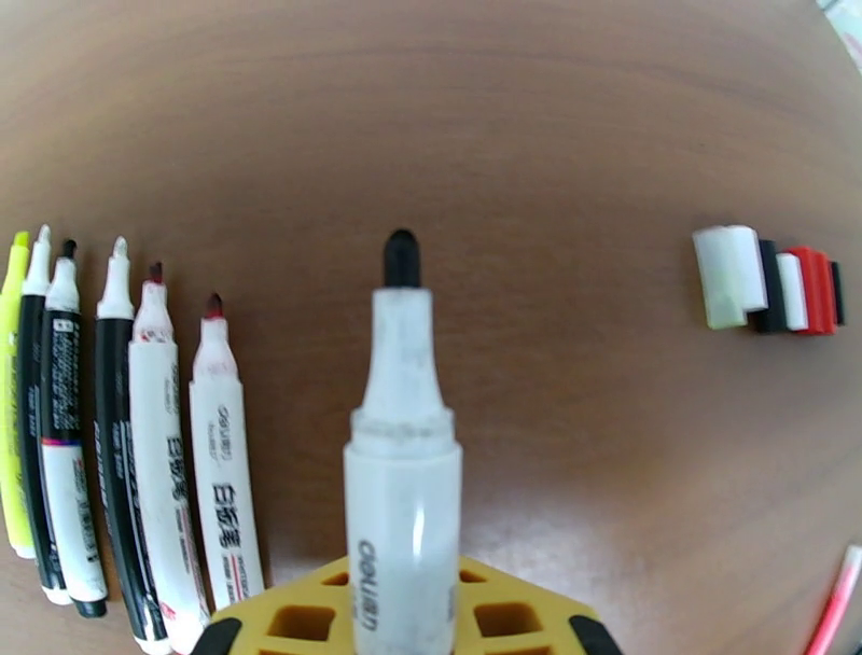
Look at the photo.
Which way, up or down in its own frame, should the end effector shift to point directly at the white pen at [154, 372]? In the gripper frame, pointing straight at the white pen at [154, 372] requires the gripper to move up.
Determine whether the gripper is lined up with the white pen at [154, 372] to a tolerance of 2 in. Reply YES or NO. NO
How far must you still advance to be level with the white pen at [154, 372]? Projected onto the approach axis, the distance from the fingertips to the white pen at [154, 372] comes to 3.7 cm.
